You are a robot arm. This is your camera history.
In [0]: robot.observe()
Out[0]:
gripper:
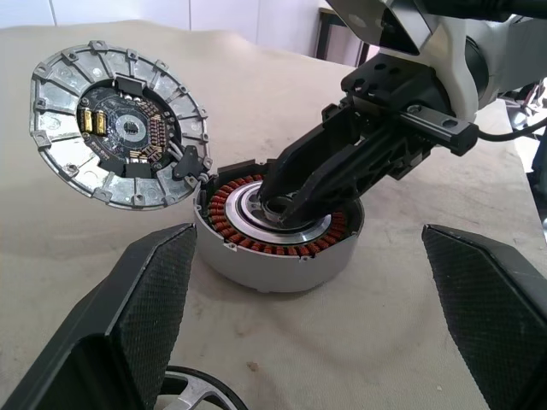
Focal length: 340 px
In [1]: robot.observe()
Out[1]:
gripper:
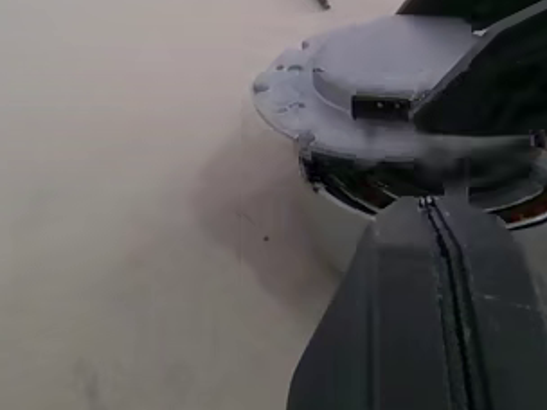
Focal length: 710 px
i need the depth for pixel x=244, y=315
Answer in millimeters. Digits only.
167

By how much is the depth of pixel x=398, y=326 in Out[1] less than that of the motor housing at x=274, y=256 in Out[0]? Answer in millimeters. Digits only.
74

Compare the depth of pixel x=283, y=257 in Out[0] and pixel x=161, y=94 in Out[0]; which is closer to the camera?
pixel x=283, y=257 in Out[0]

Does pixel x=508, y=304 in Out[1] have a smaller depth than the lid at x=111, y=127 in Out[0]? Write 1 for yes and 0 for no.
1

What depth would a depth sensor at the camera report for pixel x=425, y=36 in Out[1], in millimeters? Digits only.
190

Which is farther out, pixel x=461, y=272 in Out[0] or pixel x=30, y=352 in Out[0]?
pixel x=30, y=352 in Out[0]

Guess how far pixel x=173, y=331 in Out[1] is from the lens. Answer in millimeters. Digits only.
164

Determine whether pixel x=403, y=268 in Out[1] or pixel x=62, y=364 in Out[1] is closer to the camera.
pixel x=403, y=268 in Out[1]

